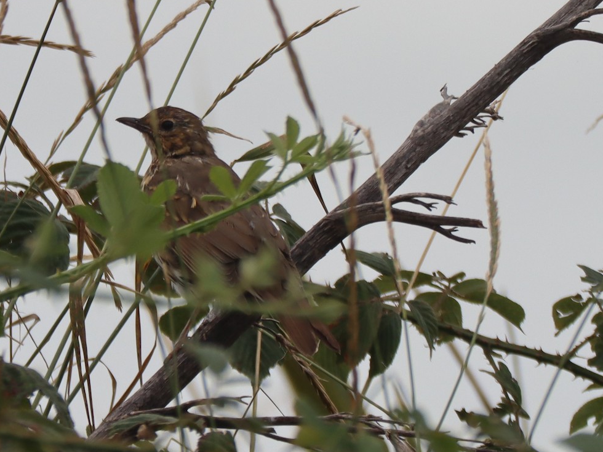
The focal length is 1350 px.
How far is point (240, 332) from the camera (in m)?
1.01
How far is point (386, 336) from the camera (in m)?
0.91
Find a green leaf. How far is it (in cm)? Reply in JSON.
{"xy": [25, 230], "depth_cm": 93.1}
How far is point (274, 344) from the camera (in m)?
1.00
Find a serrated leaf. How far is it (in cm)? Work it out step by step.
Location: (128, 213)
Edges: (107, 163), (147, 256)
Size in the image = √((147 − 107)² + (256 − 163)²) = 101 px
Actual size ≈ 4.8 cm
Depth = focal length × actual size / size in the image = 1350 × 4.8 / 101 = 64.2 cm
